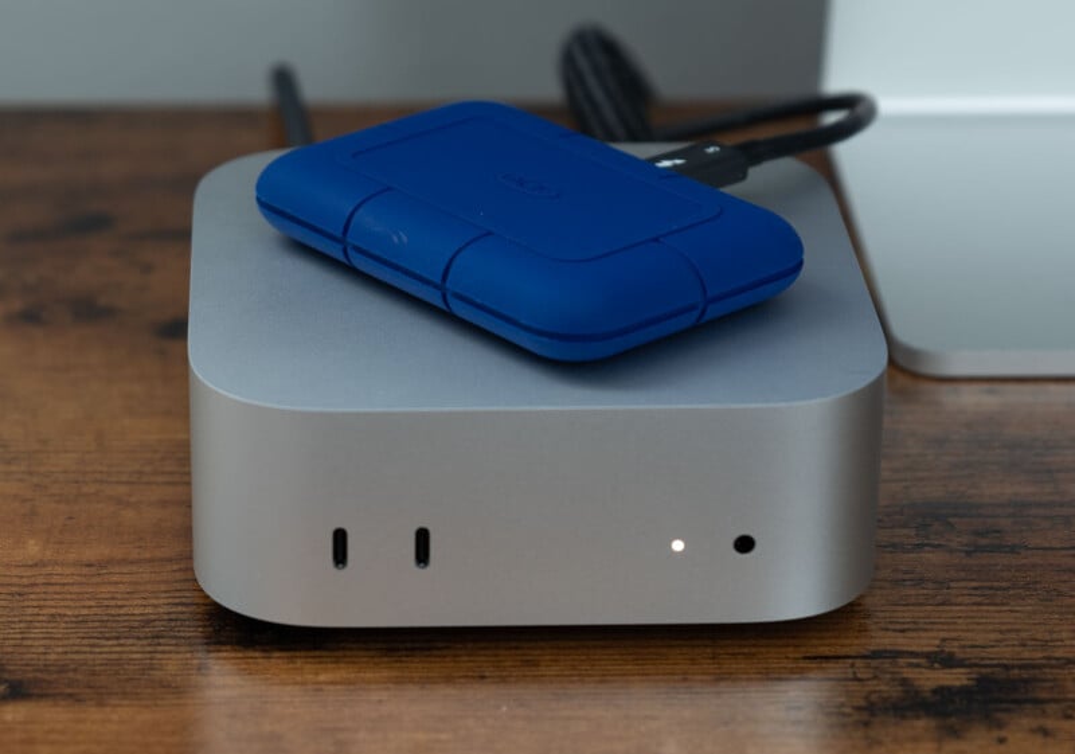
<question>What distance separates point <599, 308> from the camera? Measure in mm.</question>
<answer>~455 millimeters.</answer>
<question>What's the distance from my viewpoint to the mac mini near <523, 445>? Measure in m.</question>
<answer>~0.45 meters.</answer>
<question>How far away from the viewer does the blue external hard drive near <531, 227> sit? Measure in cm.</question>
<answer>~47 centimeters.</answer>
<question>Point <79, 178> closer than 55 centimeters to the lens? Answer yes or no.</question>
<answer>No.</answer>
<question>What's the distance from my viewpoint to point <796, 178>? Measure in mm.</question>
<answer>~561 millimeters.</answer>
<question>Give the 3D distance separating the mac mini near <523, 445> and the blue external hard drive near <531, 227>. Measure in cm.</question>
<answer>~5 centimeters.</answer>
